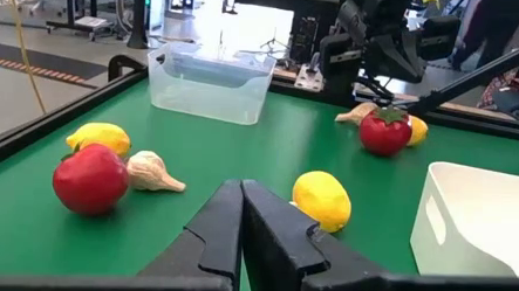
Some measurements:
When pixel columns are numbered from the left, which object has the smaller column index, the lemon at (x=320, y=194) or the garlic bulb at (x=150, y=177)?
The garlic bulb.

If the gripper needs to retreat from the garlic bulb, does it go left or right from the camera's viewpoint?
Right.

Gripper's trailing side when heading for the lemon, camera view: left or right?
Left.

